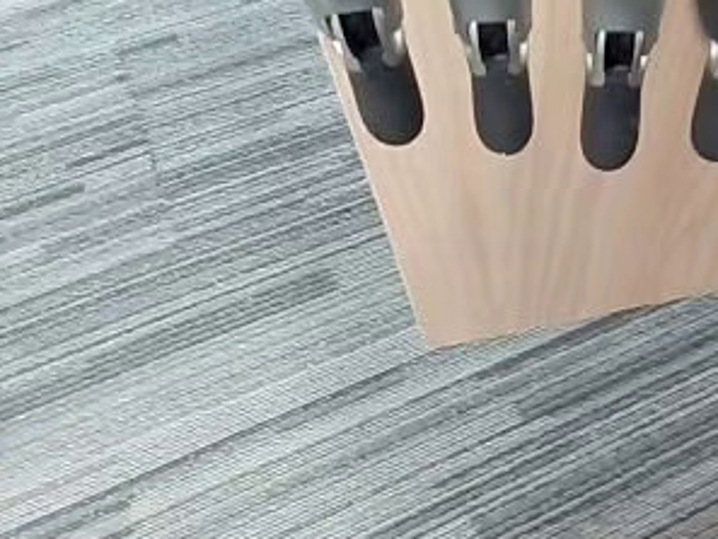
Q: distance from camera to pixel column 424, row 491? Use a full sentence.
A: Along the camera's viewing axis, pixel column 424, row 491 is 22.3 inches out.
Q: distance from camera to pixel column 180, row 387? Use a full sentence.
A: Along the camera's viewing axis, pixel column 180, row 387 is 25.7 inches out.
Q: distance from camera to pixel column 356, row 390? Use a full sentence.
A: Along the camera's viewing axis, pixel column 356, row 390 is 24.4 inches out.
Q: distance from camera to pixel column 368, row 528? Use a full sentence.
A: Along the camera's viewing axis, pixel column 368, row 528 is 22.2 inches out.
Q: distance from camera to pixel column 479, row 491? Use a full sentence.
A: Along the camera's viewing axis, pixel column 479, row 491 is 21.9 inches out.
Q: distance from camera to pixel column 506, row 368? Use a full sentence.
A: Along the camera's viewing axis, pixel column 506, row 368 is 23.7 inches out.
